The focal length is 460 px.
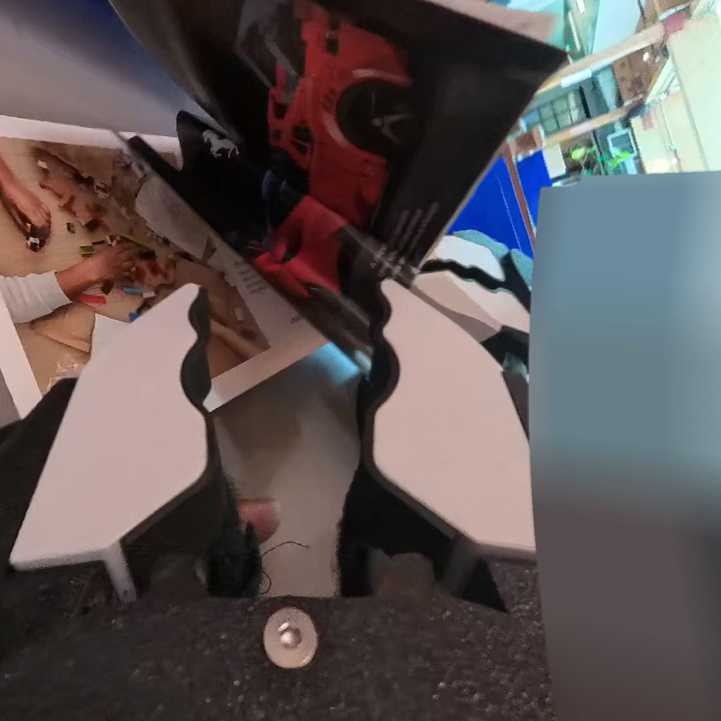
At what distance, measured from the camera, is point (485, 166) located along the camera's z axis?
0.451ft

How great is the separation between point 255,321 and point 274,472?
7.5cm

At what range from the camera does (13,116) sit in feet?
0.439

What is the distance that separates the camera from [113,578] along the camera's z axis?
6.2 cm

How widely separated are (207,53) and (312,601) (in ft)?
0.462

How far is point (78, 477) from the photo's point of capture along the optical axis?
2.69 inches

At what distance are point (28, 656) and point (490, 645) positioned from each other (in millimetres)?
49

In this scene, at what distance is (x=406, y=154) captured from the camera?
0.139m

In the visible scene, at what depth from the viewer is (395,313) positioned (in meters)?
0.113

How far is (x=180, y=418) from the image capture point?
0.080 meters

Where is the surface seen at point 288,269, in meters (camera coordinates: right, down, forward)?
(-0.032, -0.040, 0.193)

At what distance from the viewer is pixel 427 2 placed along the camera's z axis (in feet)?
0.302

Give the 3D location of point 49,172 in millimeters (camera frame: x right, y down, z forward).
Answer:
(-110, -67, 142)

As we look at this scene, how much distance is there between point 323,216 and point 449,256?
8.3 cm

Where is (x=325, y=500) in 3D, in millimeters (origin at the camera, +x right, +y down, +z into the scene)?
(-22, 77, 268)

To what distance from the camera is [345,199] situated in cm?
16.8
